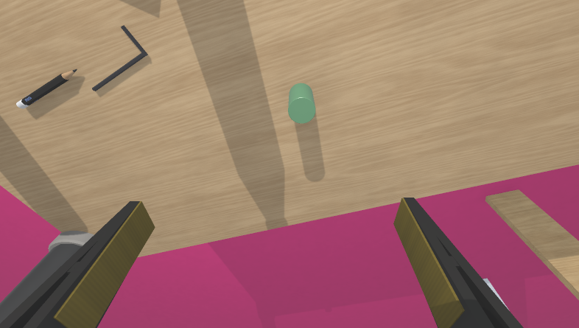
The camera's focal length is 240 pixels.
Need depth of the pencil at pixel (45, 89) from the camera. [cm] 26 cm
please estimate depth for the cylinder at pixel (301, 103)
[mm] 225 mm
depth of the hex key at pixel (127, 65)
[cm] 25 cm
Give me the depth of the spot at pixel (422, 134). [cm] 29 cm
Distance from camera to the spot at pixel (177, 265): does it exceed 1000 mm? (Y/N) Y
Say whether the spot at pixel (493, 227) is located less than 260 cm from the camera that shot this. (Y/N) Y
